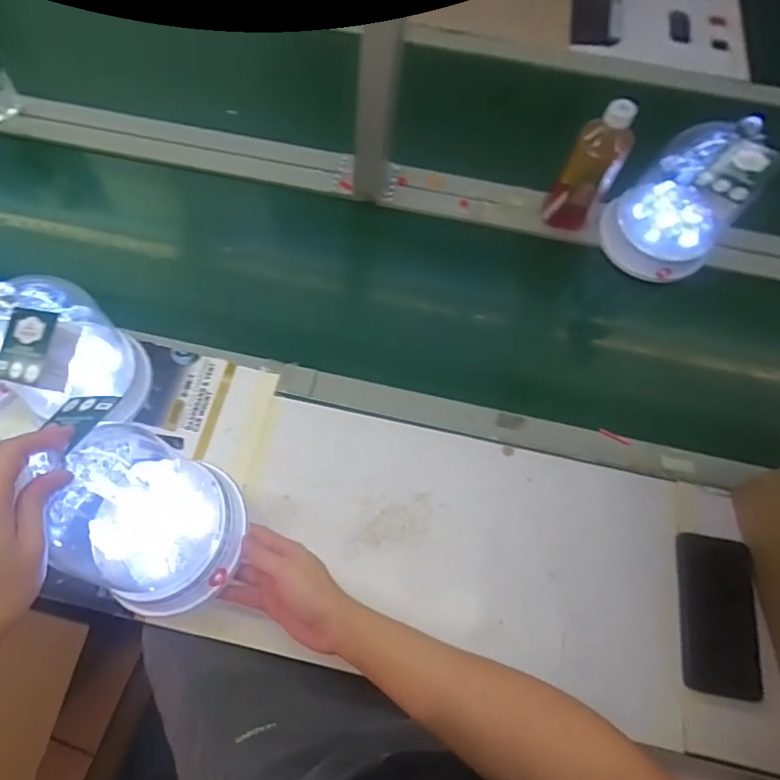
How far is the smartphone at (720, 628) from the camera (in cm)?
58.5
